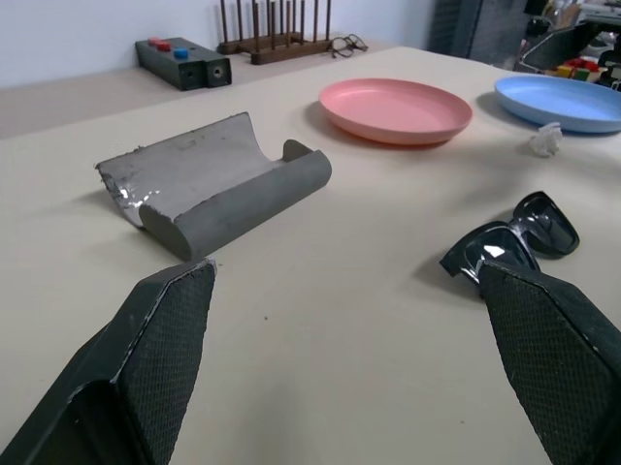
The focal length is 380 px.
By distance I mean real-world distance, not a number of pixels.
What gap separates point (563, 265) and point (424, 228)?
0.10m

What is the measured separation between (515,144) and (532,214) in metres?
0.19

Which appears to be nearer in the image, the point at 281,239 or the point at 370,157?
the point at 281,239

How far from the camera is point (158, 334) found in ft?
0.22

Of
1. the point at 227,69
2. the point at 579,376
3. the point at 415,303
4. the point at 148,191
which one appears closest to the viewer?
the point at 579,376

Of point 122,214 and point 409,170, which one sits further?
point 409,170

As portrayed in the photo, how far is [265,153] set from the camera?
0.39 meters

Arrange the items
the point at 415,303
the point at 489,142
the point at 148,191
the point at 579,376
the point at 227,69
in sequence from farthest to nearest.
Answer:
1. the point at 227,69
2. the point at 489,142
3. the point at 148,191
4. the point at 415,303
5. the point at 579,376

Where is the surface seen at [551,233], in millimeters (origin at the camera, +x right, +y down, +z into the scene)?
(175, 1, 276)

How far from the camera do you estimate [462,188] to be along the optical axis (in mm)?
348

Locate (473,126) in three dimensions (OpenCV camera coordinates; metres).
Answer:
(0.204, -0.135, 0.479)

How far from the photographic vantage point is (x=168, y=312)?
7.3 centimetres

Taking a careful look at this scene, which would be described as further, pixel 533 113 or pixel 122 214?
pixel 533 113

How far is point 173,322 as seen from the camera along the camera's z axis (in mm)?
75

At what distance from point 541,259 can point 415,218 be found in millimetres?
93

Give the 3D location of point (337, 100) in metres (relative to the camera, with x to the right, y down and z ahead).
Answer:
(0.034, -0.178, 0.510)

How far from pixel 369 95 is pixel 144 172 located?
1.151 ft

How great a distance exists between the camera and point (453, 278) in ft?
0.82

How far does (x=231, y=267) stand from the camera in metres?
0.25

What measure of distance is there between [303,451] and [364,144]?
1.067ft

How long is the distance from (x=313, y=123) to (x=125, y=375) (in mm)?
433

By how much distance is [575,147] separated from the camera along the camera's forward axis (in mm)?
436

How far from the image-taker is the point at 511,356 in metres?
0.09
